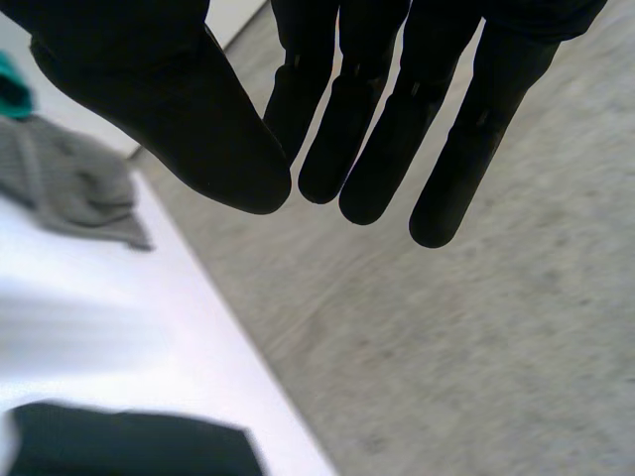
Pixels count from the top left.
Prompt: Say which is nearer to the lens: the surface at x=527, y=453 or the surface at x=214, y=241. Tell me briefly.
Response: The surface at x=527, y=453 is in front.

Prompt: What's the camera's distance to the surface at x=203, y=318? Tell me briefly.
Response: 60.1cm, roughly.

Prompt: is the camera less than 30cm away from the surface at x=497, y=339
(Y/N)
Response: N

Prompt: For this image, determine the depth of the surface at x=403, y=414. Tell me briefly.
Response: I'd say 53.8cm.

